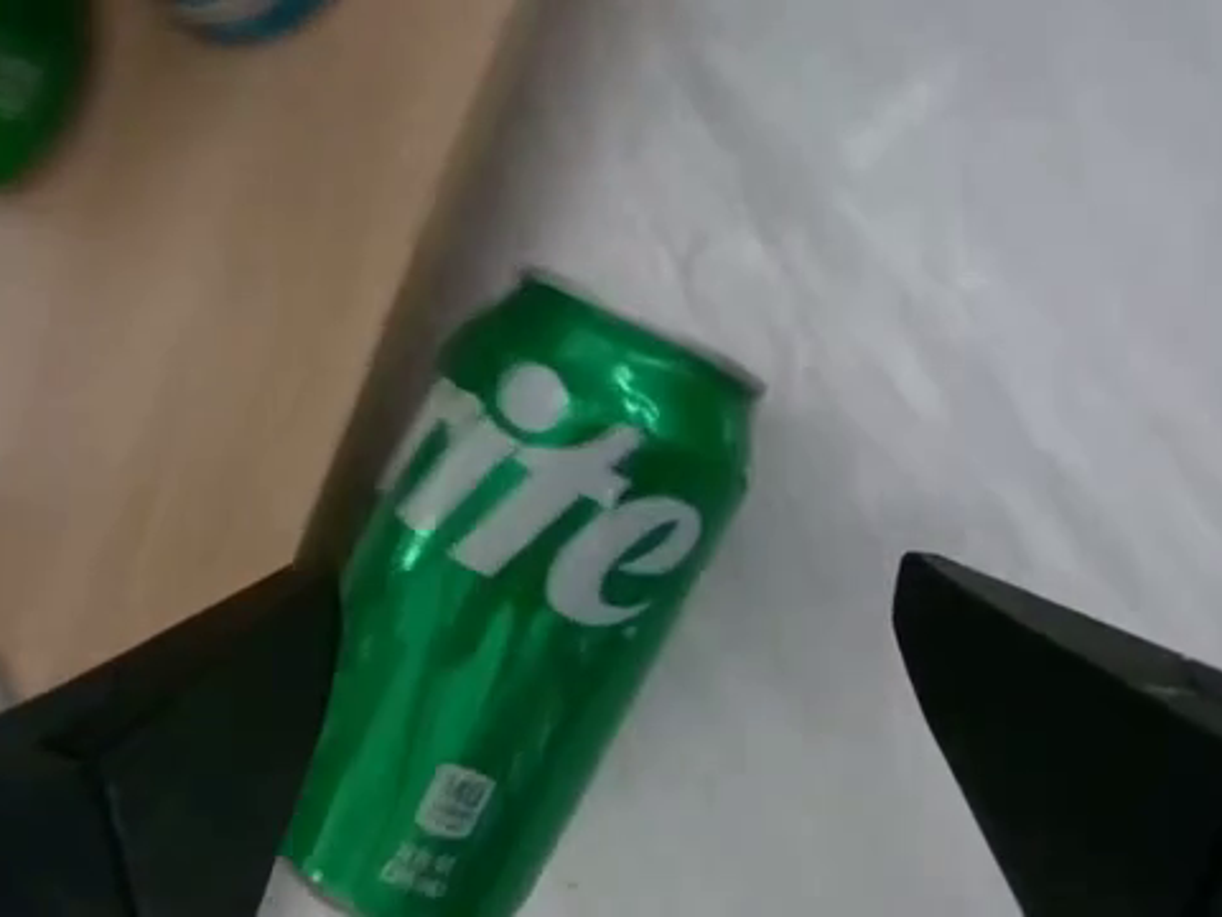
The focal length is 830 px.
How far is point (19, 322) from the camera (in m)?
0.188
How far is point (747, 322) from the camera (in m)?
0.195
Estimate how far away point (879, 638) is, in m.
0.187
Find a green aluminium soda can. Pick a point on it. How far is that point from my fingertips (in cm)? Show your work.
Where the fingertips would meet: at (634, 599), depth ≈ 10.9 cm
Green aluminium soda can: at (566, 469), depth ≈ 12.8 cm
Forward = object depth - fingertip depth = 12.8 - 10.9 = 1.9 cm
Right of the fingertips ≈ -0.9 cm
Down from the fingertips ≈ -1.7 cm
Straight-line distance = √(forward² + right² + down²) = √(1.9² + (-0.9)² + (-1.7)²) = 2.7 cm
